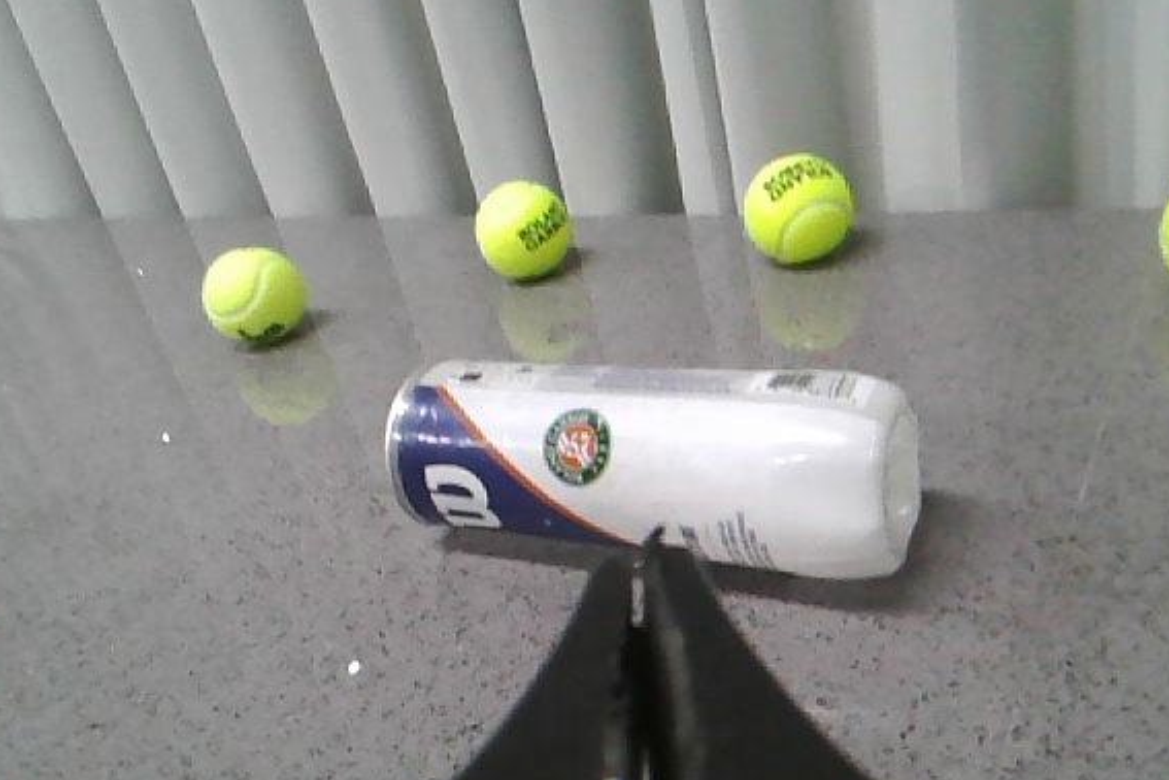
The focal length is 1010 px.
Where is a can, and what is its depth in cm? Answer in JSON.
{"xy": [782, 471], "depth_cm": 34.5}
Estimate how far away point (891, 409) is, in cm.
35.1
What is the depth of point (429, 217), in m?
0.930
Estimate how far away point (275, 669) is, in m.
0.396
